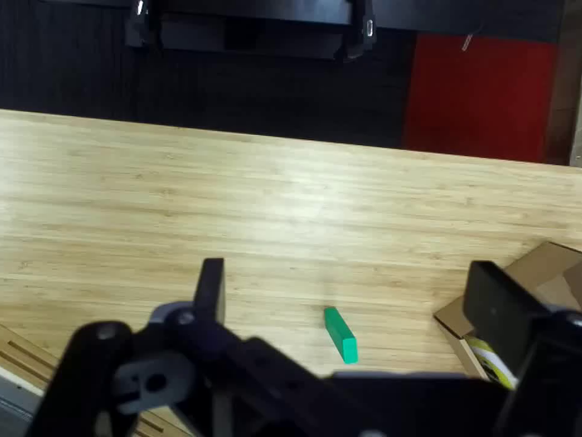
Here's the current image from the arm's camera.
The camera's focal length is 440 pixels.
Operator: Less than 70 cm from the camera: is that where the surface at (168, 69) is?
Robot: no
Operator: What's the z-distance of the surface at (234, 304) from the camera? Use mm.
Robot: 556 mm
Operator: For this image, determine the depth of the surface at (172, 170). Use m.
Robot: 0.52 m
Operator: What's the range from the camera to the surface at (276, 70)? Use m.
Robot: 1.33 m
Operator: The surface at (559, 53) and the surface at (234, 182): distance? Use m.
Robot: 1.34 m
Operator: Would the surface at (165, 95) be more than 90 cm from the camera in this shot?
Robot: yes
